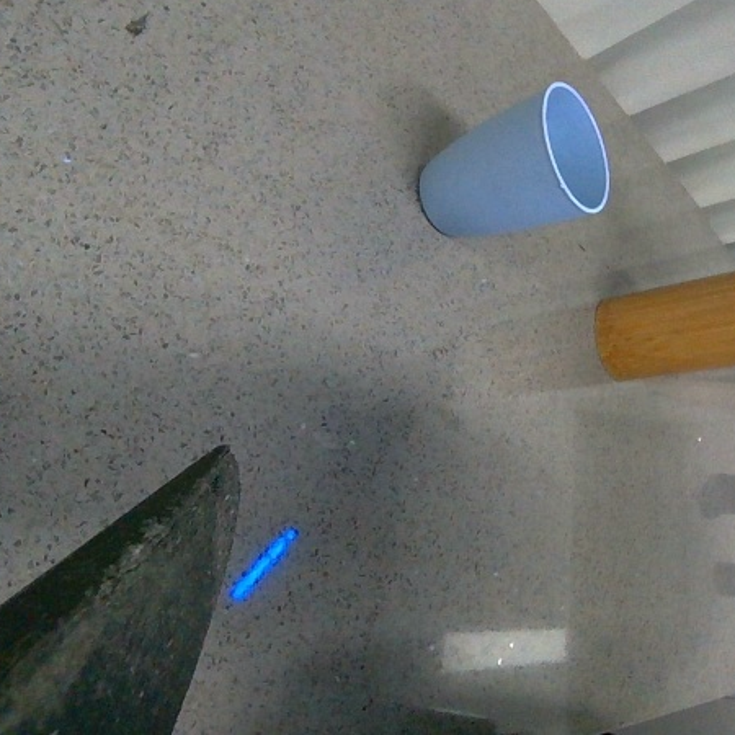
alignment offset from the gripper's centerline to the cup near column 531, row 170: Right 3.8 cm and down 2.6 cm.
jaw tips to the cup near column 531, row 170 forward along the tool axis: 28.2 cm.
